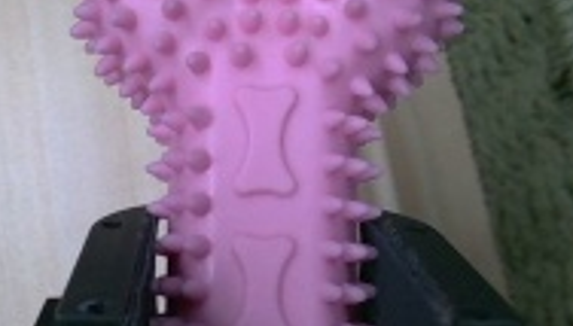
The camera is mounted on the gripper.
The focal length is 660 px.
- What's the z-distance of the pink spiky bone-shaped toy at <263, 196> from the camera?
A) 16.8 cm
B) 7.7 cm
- B)
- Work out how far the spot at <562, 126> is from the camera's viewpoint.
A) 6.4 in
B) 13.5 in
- A)
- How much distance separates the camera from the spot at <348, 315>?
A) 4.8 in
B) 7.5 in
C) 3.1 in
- C)
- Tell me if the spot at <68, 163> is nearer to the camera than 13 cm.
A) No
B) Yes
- A)
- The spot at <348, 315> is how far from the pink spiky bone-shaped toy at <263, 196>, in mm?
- 17 mm
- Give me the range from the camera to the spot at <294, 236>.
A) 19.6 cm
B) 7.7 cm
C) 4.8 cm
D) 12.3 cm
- B)
